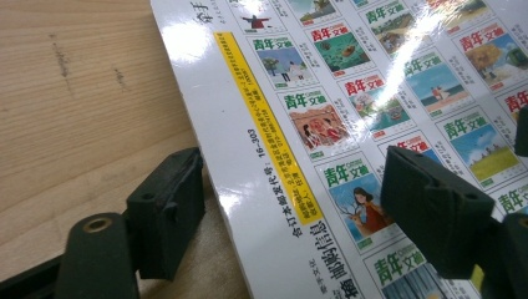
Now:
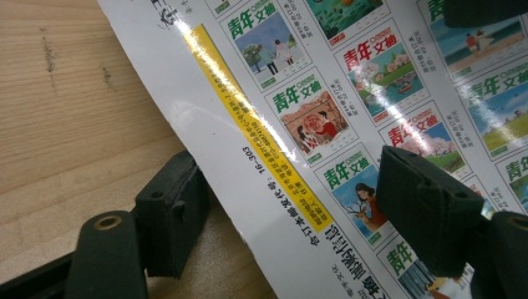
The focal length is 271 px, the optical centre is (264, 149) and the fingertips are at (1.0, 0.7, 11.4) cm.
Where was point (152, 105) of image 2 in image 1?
[166, 101]
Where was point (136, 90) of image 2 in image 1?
[149, 88]
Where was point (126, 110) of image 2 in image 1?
[142, 108]
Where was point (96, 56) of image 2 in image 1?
[106, 58]
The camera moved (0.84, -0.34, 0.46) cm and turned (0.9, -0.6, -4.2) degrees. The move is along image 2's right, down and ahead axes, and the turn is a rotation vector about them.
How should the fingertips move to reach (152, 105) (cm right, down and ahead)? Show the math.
In image 1: (166, 101)
Lens distortion: small
Without the rotation = (166, 101) rotated by (-0.9, 0.6, 4.2) degrees = (173, 99)
Shift in x = 173 - 152 = 21 px
Pixels from centre = 173 - 264 = -91 px
Depth = (focal length * move right - pixels from centre * move ahead) / shift = (271 * 0.84 - (-91) * 0.46) / 21 = (227.64 - (-41.86)) / 21 = 269.5 / 21 = 12.8 cm
Right of the camera = (x - centre x) * depth / focal length = (152 - 264) * 12.8 / 271 = -5.3 cm
Down from the camera = (y - centre y) * depth / focal length = (105 - 149) * 12.8 / 271 = -2.1 cm
From the fingertips = (right, down, depth) - fingertips = (-5.3, -2.1, 12.8) - (1.0, 0.7, 11.4) = (-6.3, -2.8, 1.4) cm
If I closed now, would that point be between the fingertips? no
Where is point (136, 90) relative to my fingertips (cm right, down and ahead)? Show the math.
In image 1: (149, 88)
Lens distortion: small
Without the rotation = (149, 88) rotated by (-0.9, 0.6, 4.2) degrees = (157, 85)
Shift in x = 157 - 136 = 21 px
Pixels from centre = 157 - 264 = -107 px
Depth = (focal length * move right - pixels from centre * move ahead) / shift = (271 * 0.84 - (-107) * 0.46) / 21 = (227.64 - (-49.22)) / 21 = 276.86 / 21 = 13.2 cm
Right of the camera = (x - centre x) * depth / focal length = (136 - 264) * 13.2 / 271 = -6.2 cm
Down from the camera = (y - centre y) * depth / focal length = (90 - 149) * 13.2 / 271 = -2.9 cm
From the fingertips = (right, down, depth) - fingertips = (-6.2, -2.9, 13.2) - (1.0, 0.7, 11.4) = (-7.2, -3.6, 1.8) cm
If I closed now, would that point be between the fingertips? no
